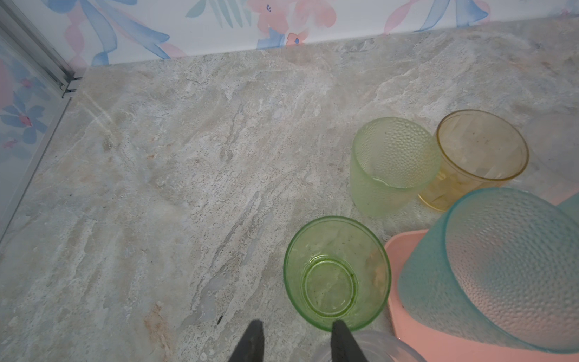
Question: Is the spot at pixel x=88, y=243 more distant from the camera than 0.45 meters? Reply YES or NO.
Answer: NO

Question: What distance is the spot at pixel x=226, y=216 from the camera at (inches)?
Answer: around 10.8 inches

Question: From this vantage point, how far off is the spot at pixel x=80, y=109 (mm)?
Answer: around 386 millimeters

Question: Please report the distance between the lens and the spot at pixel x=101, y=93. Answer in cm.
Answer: around 40.1 centimeters

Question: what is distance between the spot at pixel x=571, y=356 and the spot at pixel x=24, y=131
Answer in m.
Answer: around 0.728 meters

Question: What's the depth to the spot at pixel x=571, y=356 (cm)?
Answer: around 17.8 centimeters

